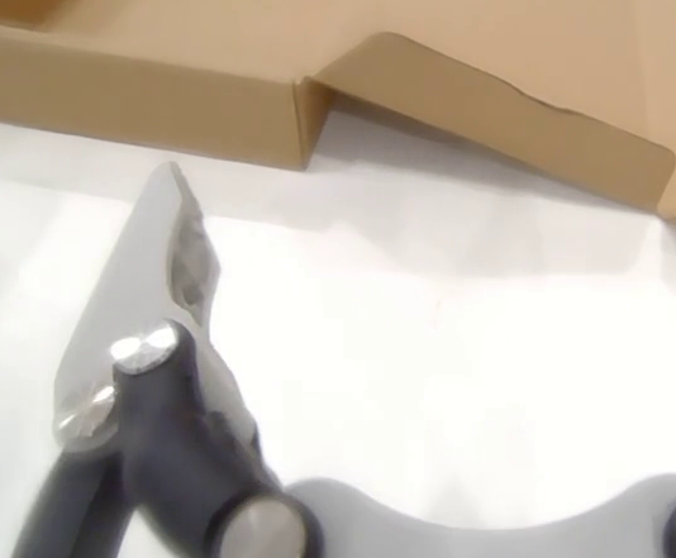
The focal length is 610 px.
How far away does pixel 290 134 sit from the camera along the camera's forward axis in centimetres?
32.8

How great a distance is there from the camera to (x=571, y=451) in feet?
0.866

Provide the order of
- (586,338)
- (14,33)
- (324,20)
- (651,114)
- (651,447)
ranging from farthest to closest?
(324,20)
(651,114)
(14,33)
(586,338)
(651,447)

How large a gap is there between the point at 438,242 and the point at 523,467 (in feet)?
0.379

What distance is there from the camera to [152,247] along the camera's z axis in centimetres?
11.0

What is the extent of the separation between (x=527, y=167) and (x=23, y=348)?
25.4cm

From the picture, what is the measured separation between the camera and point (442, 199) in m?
0.336

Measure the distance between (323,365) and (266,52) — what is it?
0.219m

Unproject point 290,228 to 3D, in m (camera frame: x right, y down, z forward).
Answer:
(-0.025, -0.026, 0.333)

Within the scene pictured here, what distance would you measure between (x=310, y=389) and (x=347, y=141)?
145 mm

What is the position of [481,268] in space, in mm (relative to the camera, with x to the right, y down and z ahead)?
(70, -3, 313)

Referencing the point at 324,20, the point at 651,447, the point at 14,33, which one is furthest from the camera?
the point at 324,20

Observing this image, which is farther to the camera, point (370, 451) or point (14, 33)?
point (14, 33)

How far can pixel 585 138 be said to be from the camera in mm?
278

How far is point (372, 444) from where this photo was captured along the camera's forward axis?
276mm

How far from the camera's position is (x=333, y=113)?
0.372m

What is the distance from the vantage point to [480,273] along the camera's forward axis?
311mm

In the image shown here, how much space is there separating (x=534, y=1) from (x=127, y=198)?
0.276 metres

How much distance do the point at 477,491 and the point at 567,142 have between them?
0.528 feet

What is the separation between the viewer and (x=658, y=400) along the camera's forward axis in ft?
0.884

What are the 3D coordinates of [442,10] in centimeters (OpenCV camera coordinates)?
(5.6, -15.9, 34.6)

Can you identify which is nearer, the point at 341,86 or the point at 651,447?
the point at 651,447

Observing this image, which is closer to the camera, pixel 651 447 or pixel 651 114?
pixel 651 447
